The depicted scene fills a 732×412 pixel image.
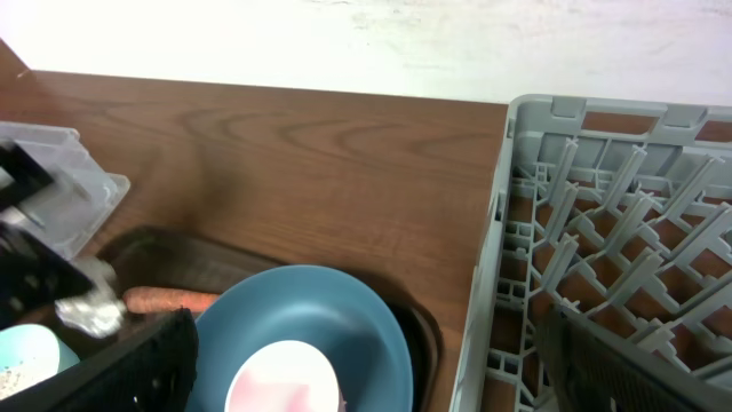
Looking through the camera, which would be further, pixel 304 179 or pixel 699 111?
pixel 304 179

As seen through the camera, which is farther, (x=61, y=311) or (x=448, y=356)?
(x=61, y=311)

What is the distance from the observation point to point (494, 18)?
43.0cm

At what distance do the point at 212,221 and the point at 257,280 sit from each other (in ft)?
0.53

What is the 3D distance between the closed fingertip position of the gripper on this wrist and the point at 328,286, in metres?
0.25

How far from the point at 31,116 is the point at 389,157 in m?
0.72

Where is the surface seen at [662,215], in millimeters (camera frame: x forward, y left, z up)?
(354, -290, -11)

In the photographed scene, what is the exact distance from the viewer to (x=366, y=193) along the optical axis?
45.2cm

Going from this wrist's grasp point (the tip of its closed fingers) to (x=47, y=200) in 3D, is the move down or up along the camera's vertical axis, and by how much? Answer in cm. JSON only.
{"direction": "up", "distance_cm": 3.8}

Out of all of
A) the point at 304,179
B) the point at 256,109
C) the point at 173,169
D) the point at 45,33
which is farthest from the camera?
the point at 45,33

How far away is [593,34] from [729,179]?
0.20 m

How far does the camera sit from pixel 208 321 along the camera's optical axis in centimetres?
32.5

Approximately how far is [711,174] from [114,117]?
831 mm

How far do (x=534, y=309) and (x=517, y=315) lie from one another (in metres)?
0.02

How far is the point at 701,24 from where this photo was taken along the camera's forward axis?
14.61 inches

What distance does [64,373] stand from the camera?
6.0 centimetres

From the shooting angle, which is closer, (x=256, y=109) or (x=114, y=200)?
(x=114, y=200)

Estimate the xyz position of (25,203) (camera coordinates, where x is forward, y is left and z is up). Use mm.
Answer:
(278, 254, 1)

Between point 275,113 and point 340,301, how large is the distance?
0.35 metres

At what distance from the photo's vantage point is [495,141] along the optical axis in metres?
0.47

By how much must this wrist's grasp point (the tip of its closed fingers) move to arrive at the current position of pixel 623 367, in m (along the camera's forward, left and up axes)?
(-0.029, -0.047, 0.006)

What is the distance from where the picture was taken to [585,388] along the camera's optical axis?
80mm

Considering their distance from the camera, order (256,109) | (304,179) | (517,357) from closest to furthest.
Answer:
1. (517,357)
2. (304,179)
3. (256,109)

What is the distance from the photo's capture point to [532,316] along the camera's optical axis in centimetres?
31.9

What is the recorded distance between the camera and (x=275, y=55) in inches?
22.78

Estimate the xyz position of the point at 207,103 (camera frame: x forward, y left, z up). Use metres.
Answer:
(0.634, 0.266, 0.173)

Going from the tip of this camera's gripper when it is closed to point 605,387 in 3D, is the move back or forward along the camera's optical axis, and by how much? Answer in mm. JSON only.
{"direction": "back", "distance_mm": 23}
